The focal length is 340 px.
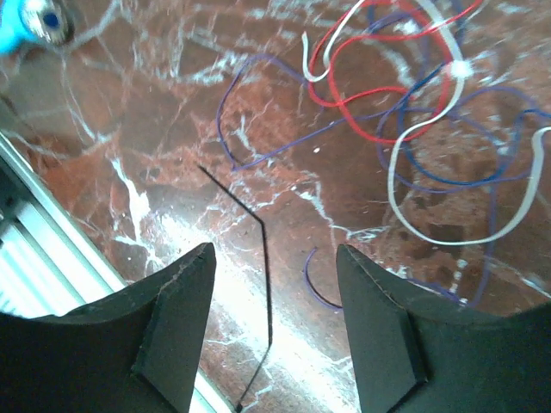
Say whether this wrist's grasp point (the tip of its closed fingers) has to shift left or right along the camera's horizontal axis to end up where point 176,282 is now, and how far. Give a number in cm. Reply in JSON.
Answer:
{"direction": "left", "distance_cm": 2.3}

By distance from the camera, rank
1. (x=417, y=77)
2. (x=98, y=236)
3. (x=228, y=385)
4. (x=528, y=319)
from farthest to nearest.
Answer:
(x=98, y=236) > (x=228, y=385) > (x=417, y=77) > (x=528, y=319)

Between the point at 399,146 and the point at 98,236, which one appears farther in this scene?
the point at 98,236

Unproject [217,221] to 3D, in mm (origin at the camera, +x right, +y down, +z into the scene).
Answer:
(-52, 11, 293)

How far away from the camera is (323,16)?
0.281 m

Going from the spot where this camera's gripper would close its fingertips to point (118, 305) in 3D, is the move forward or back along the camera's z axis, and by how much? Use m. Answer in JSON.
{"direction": "back", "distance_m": 0.071}

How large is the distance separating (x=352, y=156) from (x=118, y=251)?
0.228 m

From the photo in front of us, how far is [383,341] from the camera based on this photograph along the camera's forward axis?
83 millimetres

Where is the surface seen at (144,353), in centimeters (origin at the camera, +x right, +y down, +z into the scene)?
(-2.8, 3.1, 7.1)

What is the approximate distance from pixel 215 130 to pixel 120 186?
10.6cm

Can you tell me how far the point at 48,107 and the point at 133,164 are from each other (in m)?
0.118

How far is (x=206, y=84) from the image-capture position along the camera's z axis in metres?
0.301

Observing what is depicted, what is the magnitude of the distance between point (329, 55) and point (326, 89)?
0.095ft

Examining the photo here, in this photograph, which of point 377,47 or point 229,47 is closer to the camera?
point 377,47

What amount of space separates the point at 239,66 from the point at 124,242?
19.1cm

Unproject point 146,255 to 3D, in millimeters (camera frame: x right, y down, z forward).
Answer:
(-119, 43, 306)

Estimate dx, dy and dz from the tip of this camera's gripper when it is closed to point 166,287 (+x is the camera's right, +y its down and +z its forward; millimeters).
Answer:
(-25, 4, -57)

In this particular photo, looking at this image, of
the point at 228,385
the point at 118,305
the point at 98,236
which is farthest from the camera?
the point at 98,236

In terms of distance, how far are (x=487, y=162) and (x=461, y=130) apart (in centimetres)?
3.1

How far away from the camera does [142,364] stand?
0.070 meters

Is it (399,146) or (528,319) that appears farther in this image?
(399,146)

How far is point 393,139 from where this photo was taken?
0.865 feet

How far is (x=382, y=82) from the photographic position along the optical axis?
26.8cm

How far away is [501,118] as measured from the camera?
24.8 cm

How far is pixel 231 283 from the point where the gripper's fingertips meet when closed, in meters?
0.149

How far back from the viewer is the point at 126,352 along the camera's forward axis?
0.207 ft

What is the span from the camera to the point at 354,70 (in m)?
0.273
